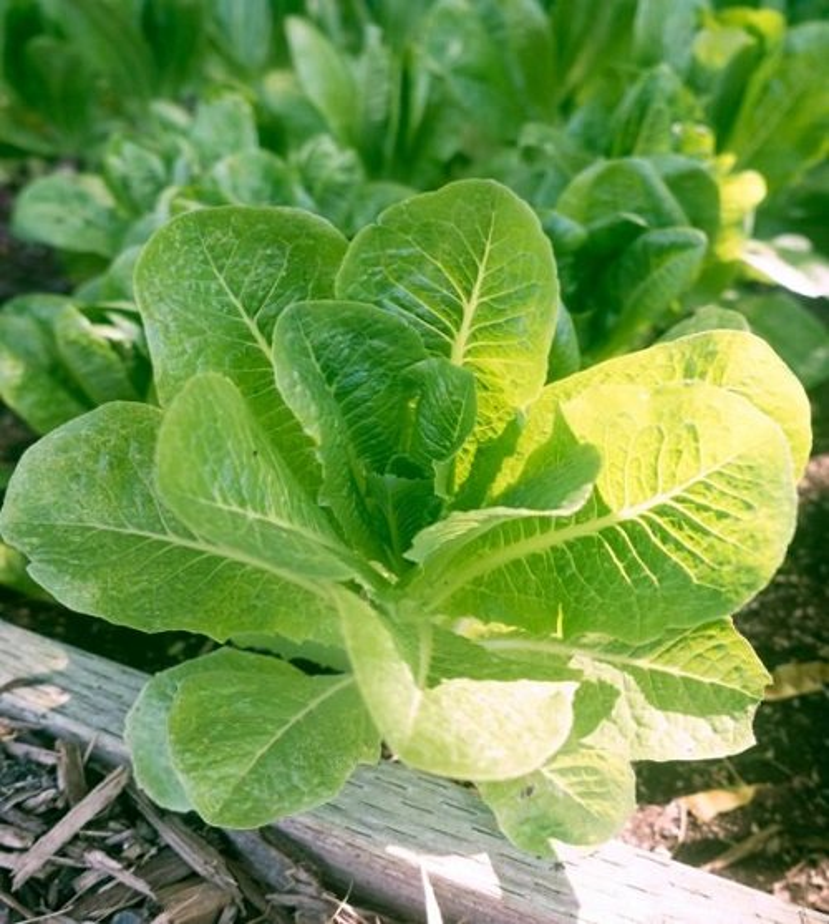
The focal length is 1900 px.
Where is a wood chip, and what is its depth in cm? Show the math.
Pixel: (70, 825)
Opposite edges: (12, 883), (128, 770)
Span in pixels = √((128 - 12)² + (883 - 770)²) = 162 px
True span ≈ 6.3 cm
Distance = focal length × true span / span in pixels = 1900 × 6.3 / 162 = 73.9 cm
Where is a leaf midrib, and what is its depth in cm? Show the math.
Pixel: (564, 536)
Opposite edges: (428, 596), (743, 450)
Span in pixels = √((743 - 428)² + (596 - 450)²) = 347 px
True span ≈ 12.9 cm
Distance = focal length × true span / span in pixels = 1900 × 12.9 / 347 = 70.6 cm
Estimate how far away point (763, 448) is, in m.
0.64
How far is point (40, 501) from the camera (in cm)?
69.8
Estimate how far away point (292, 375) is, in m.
0.67
